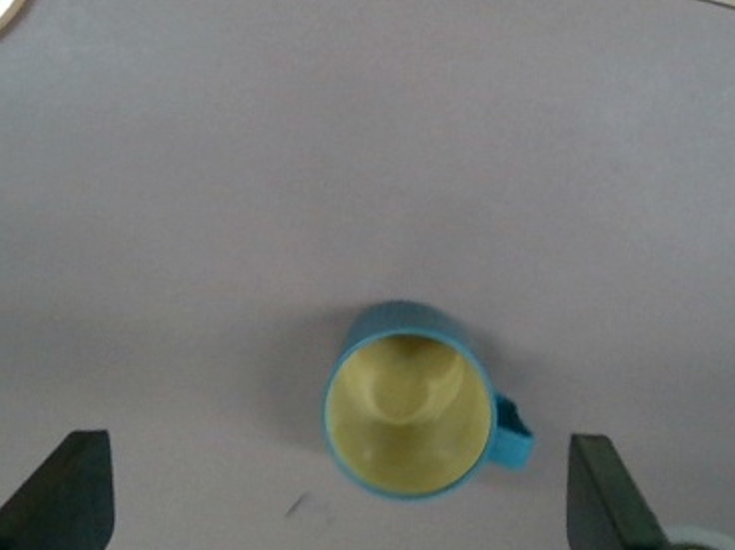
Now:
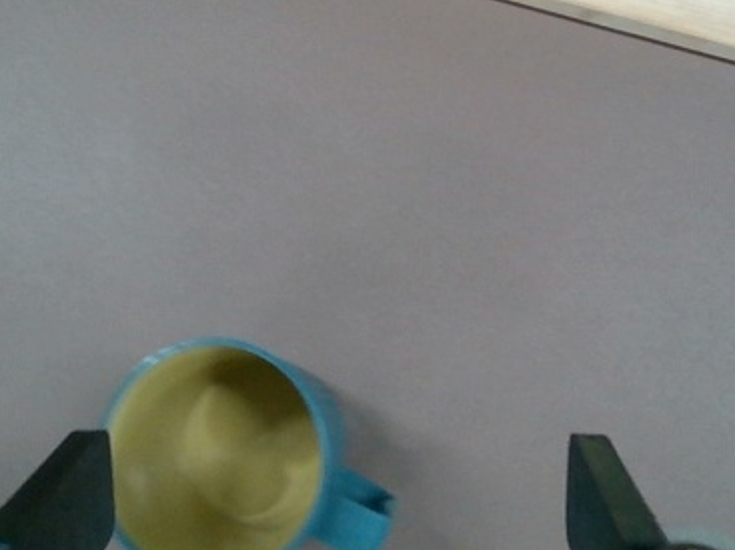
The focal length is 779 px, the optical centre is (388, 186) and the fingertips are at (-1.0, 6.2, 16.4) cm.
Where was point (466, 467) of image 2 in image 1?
[565, 371]
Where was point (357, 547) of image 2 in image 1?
[515, 460]
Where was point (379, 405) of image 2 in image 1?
[494, 328]
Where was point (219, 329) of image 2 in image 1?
[357, 279]
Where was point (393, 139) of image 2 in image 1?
[493, 106]
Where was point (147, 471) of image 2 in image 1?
[340, 413]
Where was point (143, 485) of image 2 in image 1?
[339, 423]
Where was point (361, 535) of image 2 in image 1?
[517, 453]
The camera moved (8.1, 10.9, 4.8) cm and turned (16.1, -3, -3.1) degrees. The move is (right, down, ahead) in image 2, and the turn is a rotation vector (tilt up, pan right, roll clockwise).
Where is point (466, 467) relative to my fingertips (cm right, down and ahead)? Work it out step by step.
Match in image 1: (565, 371)
Lens distortion: small
With the camera's turn undone = (565, 371) rotated by (-16.1, 3, 3.1) degrees = (615, 643)
Disparity in y = 643 − 467 = 176 px
Pixels from centre = 643 − 186 = 457 px
Depth = (focal length × move down − pixels from centre × move ahead) ÷ disparity = (779 × 10.9 − 457 × 4.8) ÷ 176 = (8491.1 − 2193.6) ÷ 176 = 6297.5 ÷ 176 = 35.8 cm
Right of the camera = (x − centre x) × depth ÷ focal length = (466 − 388) × 35.8 ÷ 779 = 3.6 cm
Down from the camera = (y − centre y) × depth ÷ focal length = (467 − 186) × 35.8 ÷ 779 = 12.9 cm
From the fingertips = (right, down, depth) − fingertips = (3.6, 12.9, 35.8) − (-1.0, 6.2, 16.4) = (4.6, 6.7, 19.4) cm
If I closed now, would that point be between the fingertips? no
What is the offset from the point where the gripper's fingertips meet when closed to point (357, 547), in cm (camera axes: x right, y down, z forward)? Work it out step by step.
Match in image 1: (515, 460)
Lens distortion: small
With the camera's turn undone = (515, 460) rotated by (-16.1, 3, 3.1) degrees = (557, 755)
Disparity in y = 755 − 547 = 208 px
Pixels from centre = 755 − 186 = 569 px
Depth = (focal length × move down − pixels from centre × move ahead) ÷ disparity = (779 × 10.9 − 569 × 4.8) ÷ 208 = (8491.1 − 2731.2) ÷ 208 = 5759.9 ÷ 208 = 27.7 cm
Right of the camera = (x − centre x) × depth ÷ focal length = (357 − 388) × 27.7 ÷ 779 = -1.1 cm
Down from the camera = (y − centre y) × depth ÷ focal length = (547 − 186) × 27.7 ÷ 779 = 12.8 cm
From the fingertips = (right, down, depth) − fingertips = (-1.1, 12.8, 27.7) − (-1.0, 6.2, 16.4) = (-0.1, 6.6, 11.3) cm
If I closed now, would that point be between the fingertips? no
